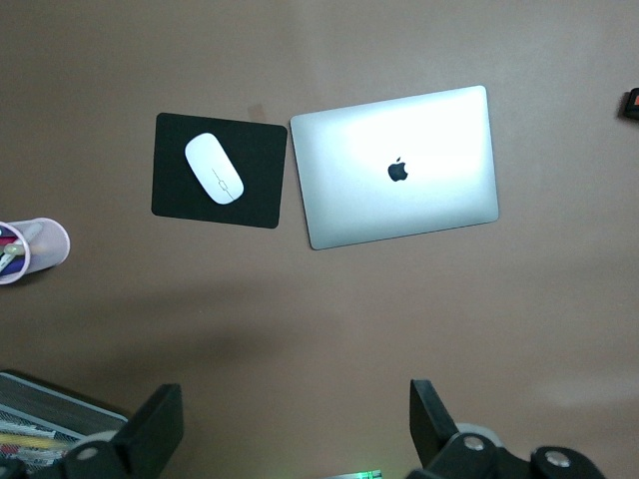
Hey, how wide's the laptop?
21 cm, roughly.
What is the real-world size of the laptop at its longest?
Around 30 cm, longest side.
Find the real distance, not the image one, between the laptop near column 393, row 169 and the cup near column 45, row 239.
~55 cm
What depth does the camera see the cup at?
I'd estimate 59 cm.
